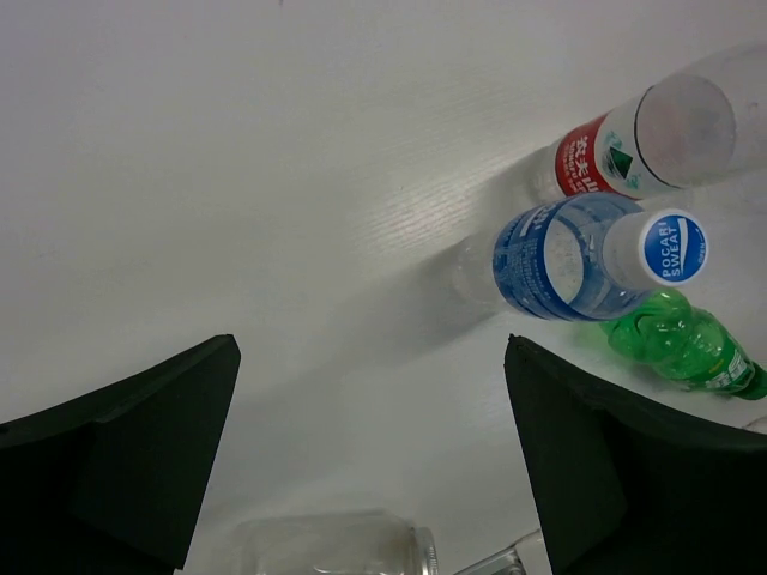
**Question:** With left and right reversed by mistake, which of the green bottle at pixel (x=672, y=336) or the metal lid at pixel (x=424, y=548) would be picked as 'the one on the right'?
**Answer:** the metal lid

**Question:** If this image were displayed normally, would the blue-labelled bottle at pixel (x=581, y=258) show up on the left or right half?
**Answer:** right

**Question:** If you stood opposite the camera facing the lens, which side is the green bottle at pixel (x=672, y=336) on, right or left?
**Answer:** left

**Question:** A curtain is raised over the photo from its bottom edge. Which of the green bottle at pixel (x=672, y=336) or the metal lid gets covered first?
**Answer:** the metal lid

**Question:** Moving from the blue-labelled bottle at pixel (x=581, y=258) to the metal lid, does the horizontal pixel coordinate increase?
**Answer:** no

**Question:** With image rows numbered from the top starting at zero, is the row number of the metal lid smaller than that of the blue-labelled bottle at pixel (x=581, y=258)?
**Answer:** no

